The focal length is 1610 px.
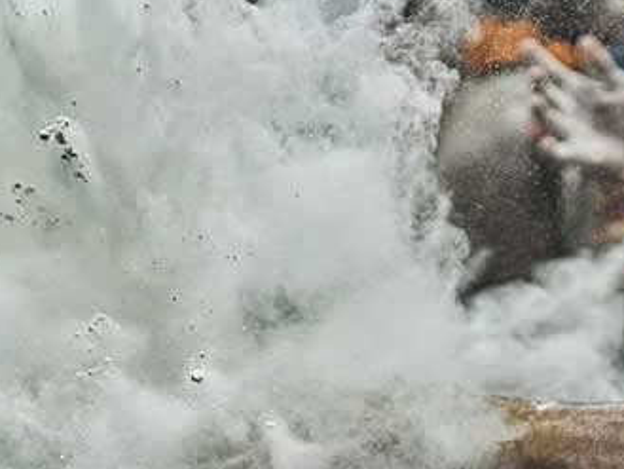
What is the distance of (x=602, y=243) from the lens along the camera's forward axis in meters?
2.71

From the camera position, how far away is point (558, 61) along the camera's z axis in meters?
2.61

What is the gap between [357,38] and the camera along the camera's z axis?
233cm

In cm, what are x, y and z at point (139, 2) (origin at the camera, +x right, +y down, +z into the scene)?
(-23, -31, 215)

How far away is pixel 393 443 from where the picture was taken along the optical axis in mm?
2104

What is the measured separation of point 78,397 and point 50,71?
43cm

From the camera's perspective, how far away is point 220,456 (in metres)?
2.04

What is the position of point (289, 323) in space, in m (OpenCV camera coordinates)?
(-0.03, 0.12, 2.12)

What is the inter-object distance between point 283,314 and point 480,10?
2.19 ft

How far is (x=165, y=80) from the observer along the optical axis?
2122 millimetres

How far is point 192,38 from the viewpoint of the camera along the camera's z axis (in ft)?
7.10

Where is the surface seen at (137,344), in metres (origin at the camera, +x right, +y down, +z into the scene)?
(-0.22, 0.14, 2.05)

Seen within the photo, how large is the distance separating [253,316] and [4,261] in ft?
1.07

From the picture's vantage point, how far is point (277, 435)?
206 cm

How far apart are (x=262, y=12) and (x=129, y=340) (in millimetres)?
519

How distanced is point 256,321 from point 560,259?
76 cm

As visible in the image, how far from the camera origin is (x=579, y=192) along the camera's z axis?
270 cm
